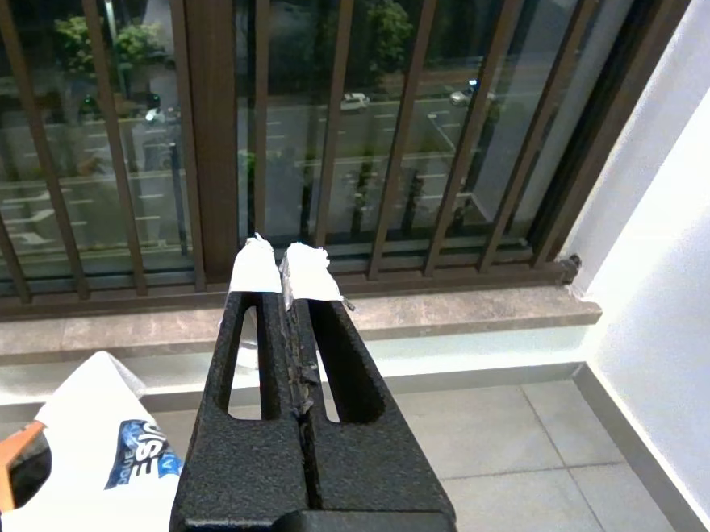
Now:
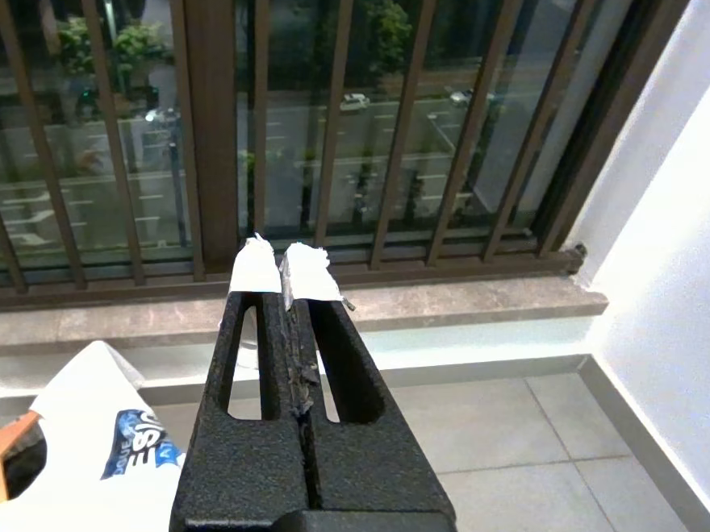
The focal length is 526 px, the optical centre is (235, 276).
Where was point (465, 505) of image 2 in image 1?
[462, 511]
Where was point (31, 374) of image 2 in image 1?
[36, 382]
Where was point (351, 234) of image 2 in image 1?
[350, 243]
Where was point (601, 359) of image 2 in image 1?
[595, 366]
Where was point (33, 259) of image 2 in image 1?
[36, 269]
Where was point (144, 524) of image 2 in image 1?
[146, 531]
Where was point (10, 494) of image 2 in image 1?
[16, 503]
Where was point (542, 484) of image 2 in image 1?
[537, 490]
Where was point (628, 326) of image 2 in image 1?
[622, 334]
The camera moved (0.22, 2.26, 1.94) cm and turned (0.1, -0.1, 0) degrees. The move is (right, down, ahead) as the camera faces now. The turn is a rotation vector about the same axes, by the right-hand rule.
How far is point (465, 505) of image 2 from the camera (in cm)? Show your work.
Same point in image 1: (462, 511)
Lens distortion: small
Without the rotation = (462, 511) rotated by (-0.1, 0.1, 0) degrees = (463, 512)
Parallax in y = 512 - 505 = 7 px, too small to triangulate
Estimated depth ≈ 106.0 cm
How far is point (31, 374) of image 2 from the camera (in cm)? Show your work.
Same point in image 1: (36, 382)
Lens distortion: small
Without the rotation = (36, 382) rotated by (-0.1, 0.1, 0) degrees = (37, 383)
Parallax in y = 383 - 374 = 9 px, too small to triangulate
Estimated depth ≈ 117.9 cm
